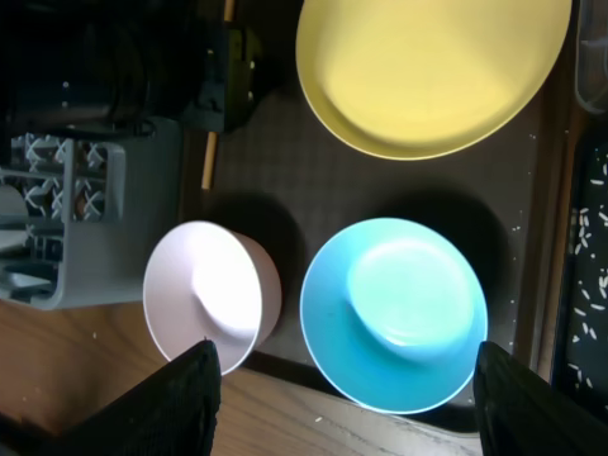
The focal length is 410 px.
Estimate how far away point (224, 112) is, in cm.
25.5
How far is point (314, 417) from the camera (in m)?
0.328
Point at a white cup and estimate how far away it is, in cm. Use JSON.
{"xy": [212, 284], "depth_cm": 36.2}
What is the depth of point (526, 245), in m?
0.262
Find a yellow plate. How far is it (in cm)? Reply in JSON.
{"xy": [423, 70], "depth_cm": 28.8}
